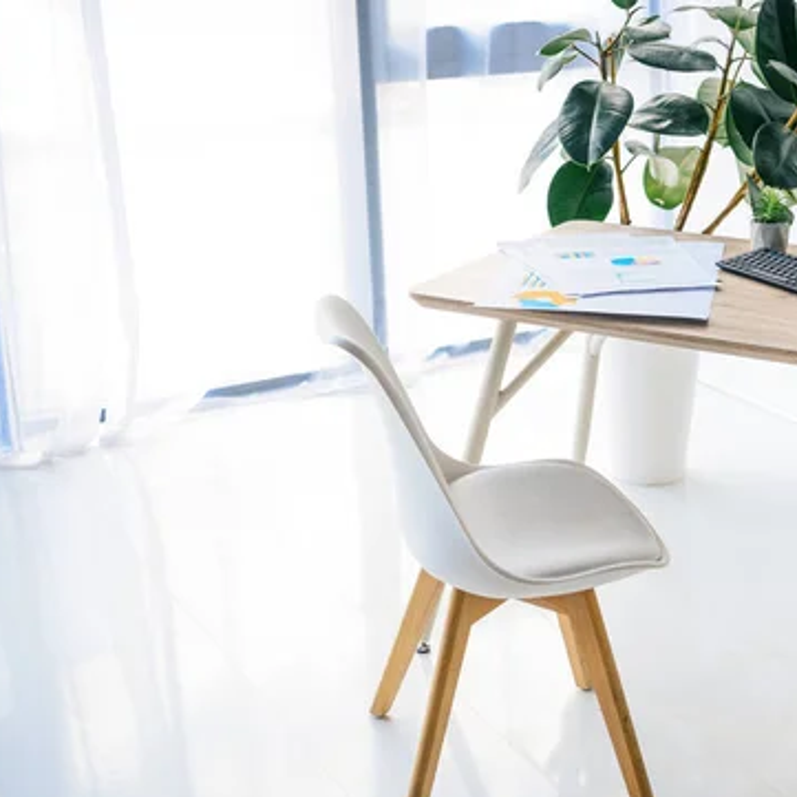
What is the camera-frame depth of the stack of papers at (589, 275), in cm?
216.0
